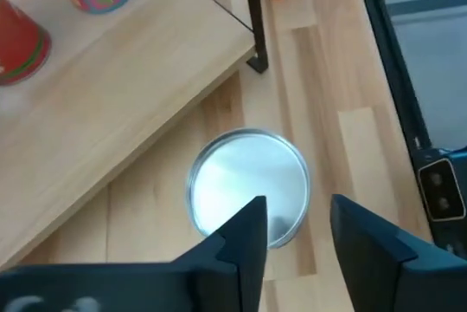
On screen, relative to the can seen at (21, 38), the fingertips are lower.
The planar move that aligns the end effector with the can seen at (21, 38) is 214 mm left and 70 mm up.
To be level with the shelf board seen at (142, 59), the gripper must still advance 161 mm.
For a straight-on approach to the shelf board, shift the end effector 125 mm left and 54 mm up.
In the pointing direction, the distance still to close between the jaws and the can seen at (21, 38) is 146 mm.
